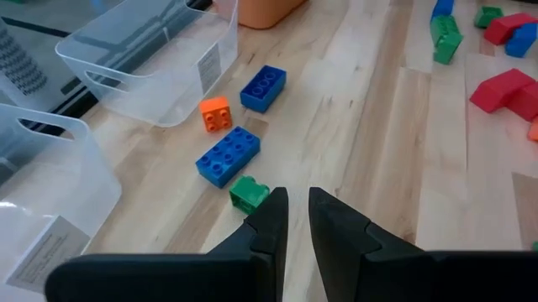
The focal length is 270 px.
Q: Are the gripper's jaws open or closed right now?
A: The gripper is open, with a small gap between its two black jaws.
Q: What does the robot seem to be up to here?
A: It seems to be picking up toy building bricks, perhaps to sort them into the clear plastic bins.
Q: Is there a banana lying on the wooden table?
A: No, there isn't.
Q: From the fingertips, how far forward (along the gripper axis) is the green block @ (249,193)?
A: about 4.6 in
Q: State whether the green block @ (249,193) appears left or right of the gripper.
A: left
